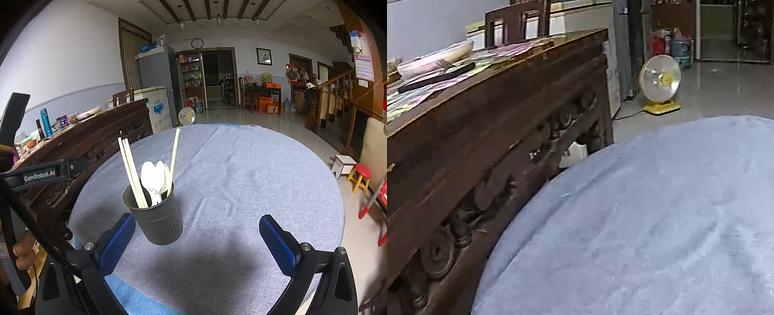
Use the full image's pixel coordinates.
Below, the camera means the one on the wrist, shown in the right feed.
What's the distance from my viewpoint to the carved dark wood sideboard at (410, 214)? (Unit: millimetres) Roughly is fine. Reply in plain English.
About 321 mm from the camera.
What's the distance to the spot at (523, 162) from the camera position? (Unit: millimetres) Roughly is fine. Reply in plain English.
It's roughly 547 mm from the lens.
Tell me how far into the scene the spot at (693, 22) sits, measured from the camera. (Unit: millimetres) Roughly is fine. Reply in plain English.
Roughly 4090 mm.
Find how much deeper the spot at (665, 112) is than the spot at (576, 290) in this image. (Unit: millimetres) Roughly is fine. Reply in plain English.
Around 2238 mm, I think.
